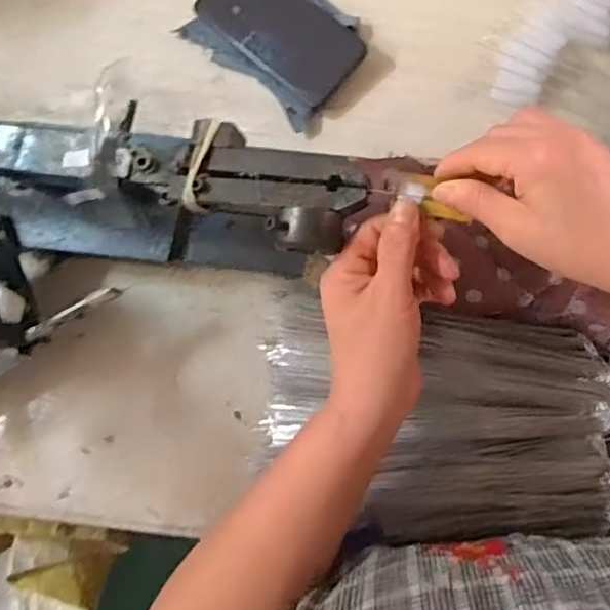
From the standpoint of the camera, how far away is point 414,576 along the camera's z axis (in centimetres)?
32.3

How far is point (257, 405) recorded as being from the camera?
50.7 cm

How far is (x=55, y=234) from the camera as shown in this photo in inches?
19.76

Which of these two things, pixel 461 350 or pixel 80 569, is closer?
pixel 461 350

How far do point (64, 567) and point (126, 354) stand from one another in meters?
0.211

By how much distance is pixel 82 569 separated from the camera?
64.2 centimetres

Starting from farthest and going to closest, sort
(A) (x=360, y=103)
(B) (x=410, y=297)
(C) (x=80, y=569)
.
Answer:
(C) (x=80, y=569), (A) (x=360, y=103), (B) (x=410, y=297)

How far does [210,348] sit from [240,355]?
0.029 meters

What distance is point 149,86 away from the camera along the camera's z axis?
21.30 inches

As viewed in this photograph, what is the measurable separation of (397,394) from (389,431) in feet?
0.070

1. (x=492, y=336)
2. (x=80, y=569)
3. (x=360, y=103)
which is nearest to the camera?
(x=492, y=336)

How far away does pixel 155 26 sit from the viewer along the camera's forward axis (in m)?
0.545

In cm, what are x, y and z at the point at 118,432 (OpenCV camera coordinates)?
(-14.0, 9.2, 53.9)

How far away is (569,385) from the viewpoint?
1.397 feet

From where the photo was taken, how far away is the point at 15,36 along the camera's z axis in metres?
0.567

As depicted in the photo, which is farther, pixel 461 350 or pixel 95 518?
pixel 95 518

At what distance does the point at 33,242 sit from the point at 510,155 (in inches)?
15.10

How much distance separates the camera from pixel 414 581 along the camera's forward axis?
318 mm

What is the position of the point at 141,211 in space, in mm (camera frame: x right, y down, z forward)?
(-122, -77, 482)

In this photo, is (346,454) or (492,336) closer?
(346,454)

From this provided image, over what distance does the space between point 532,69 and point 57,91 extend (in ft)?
1.412

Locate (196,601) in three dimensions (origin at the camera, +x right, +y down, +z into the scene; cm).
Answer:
(-5.0, 14.7, 36.3)

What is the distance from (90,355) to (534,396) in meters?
0.362
